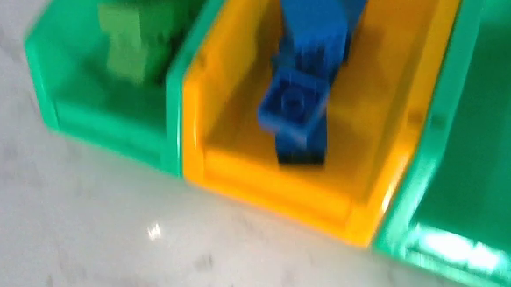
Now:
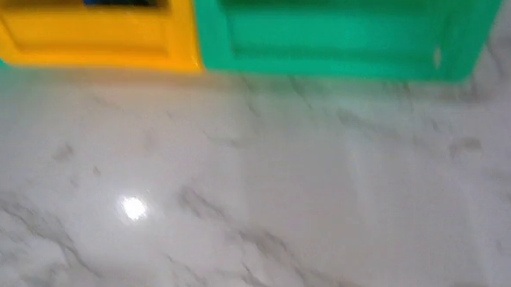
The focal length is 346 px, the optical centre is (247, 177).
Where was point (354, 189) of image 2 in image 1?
out of view
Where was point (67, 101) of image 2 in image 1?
[217, 215]
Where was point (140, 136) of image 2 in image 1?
[280, 271]
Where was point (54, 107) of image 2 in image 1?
[204, 215]
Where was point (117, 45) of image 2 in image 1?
[299, 205]
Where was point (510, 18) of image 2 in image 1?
out of view
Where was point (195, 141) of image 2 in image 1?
out of view
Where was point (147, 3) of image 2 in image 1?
[321, 163]
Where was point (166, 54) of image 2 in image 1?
[341, 227]
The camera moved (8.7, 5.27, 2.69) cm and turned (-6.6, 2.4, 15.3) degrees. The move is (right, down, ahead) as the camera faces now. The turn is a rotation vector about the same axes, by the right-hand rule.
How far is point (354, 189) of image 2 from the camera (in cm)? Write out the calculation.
In image 1: out of view, so can't triangulate
Depth ≈ 17.7 cm
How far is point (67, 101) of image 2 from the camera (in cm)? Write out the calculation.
In image 1: (217, 215)
Lens distortion: small
Without the rotation = (217, 215) rotated by (6.6, -2.4, -15.3) degrees = (209, 184)
Shift in x = 209 - 67 = 142 px
Pixels from centre = 209 - 247 = -38 px
Depth = (focal length · move right - pixels from centre · move ahead) / shift = (346 · 8.7 - (-38) · 2.69) / 142 = (3010.2 - (-102.22)) / 142 = 3112.42 / 142 = 21.9 cm
